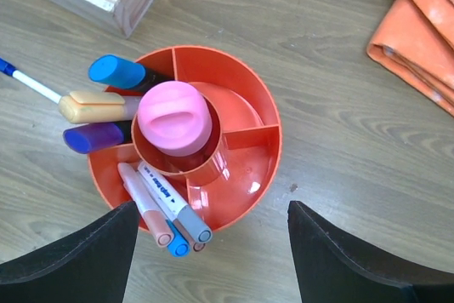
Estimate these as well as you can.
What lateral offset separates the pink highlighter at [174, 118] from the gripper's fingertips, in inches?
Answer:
Left: 0.9 inches
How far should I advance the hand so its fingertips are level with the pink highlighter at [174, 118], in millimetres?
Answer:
Approximately 61 millimetres
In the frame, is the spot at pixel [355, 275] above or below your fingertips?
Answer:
Below
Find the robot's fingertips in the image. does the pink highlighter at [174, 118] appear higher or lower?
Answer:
Higher
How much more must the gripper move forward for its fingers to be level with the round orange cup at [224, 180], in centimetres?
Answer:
Approximately 12.1 centimetres
